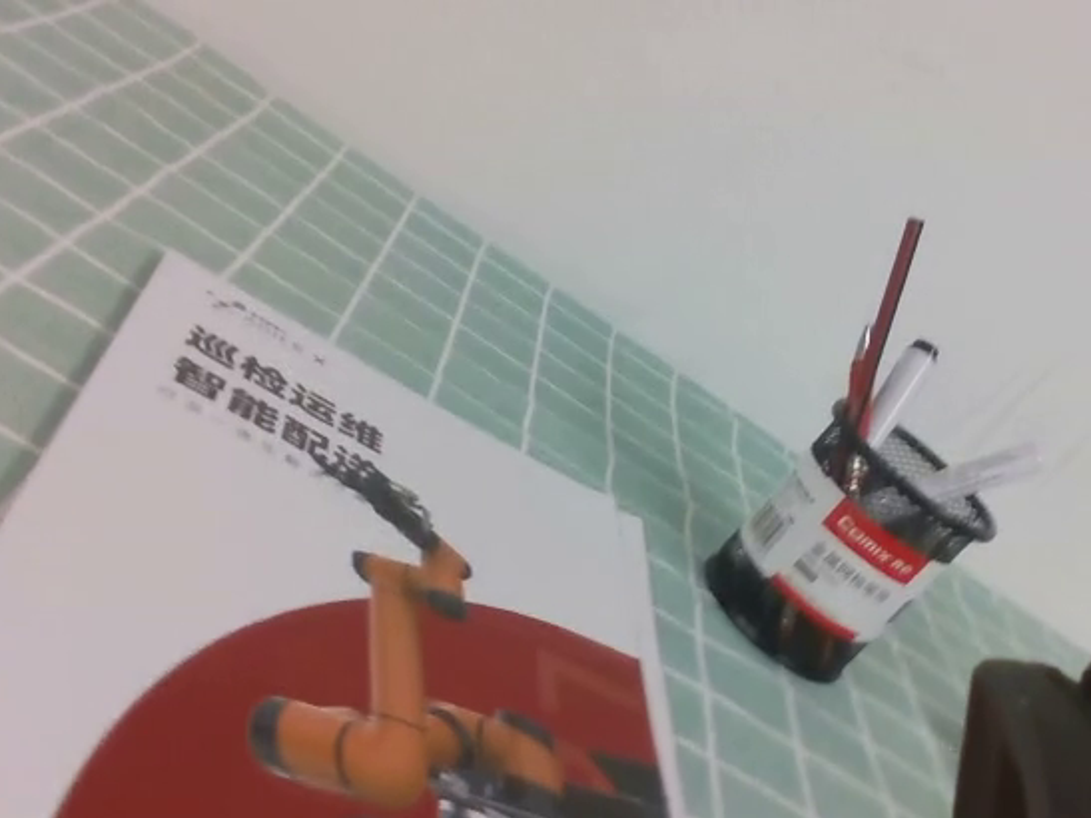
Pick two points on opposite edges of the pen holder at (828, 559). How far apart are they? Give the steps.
Physical size: about 13.3 cm
Edges: (748, 637), (932, 454)
Size in the image = sqrt((932 - 748)^2 + (637 - 454)^2) = 260 px
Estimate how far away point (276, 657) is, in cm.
34.9
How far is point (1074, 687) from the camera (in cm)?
10.7
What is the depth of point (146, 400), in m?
0.412
